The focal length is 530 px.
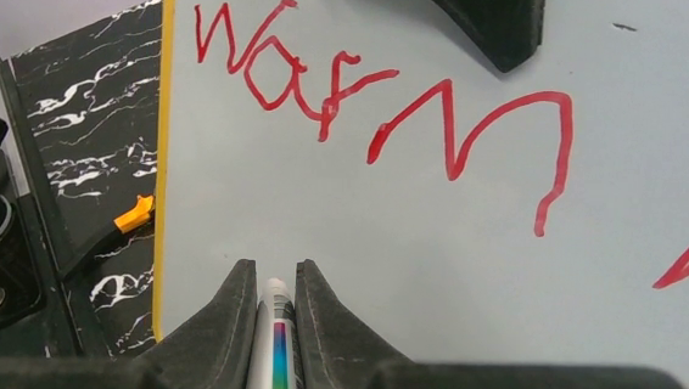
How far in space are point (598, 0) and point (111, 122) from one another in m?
0.448

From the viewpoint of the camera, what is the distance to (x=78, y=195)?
0.438 metres

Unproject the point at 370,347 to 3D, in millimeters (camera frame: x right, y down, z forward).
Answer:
(4, 25, 87)

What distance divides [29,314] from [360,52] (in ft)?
1.073

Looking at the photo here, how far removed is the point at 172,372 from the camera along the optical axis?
0.234 feet

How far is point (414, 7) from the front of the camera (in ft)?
0.603

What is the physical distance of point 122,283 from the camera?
0.381 meters

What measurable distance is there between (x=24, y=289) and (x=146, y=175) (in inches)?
5.35

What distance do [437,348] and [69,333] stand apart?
0.280 m

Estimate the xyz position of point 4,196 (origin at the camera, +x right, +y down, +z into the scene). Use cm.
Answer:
(-30.3, 0.1, 43.5)

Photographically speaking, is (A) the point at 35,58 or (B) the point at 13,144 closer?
(B) the point at 13,144

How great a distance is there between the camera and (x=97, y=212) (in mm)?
426

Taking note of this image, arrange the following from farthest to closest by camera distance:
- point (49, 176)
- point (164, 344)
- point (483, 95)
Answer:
point (49, 176) → point (483, 95) → point (164, 344)

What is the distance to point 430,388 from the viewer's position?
0.034 m

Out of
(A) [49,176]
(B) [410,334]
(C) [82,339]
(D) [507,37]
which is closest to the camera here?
(D) [507,37]

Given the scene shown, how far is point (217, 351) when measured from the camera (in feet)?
0.267

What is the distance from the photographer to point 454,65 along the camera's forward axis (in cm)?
18.5

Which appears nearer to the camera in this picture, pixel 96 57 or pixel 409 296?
pixel 409 296

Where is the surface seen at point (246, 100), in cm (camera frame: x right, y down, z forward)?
(-4.2, -4.0, 22.3)

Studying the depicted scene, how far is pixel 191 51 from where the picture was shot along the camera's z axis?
225 mm

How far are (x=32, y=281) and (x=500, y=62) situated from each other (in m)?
0.372

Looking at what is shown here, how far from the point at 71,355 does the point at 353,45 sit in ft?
0.977

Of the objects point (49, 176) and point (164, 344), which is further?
point (49, 176)
